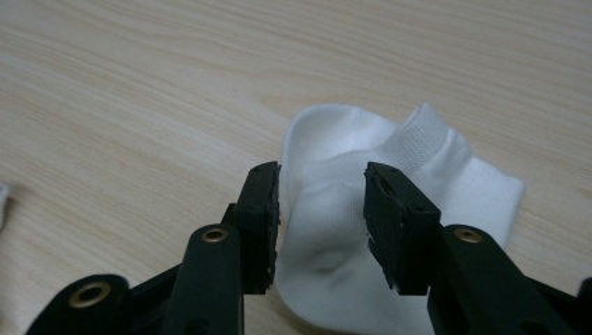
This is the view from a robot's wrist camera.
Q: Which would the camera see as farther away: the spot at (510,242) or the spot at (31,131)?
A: The spot at (31,131) is further away.
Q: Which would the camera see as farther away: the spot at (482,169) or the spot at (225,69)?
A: The spot at (225,69) is further away.
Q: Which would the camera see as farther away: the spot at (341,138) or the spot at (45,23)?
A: The spot at (45,23) is further away.
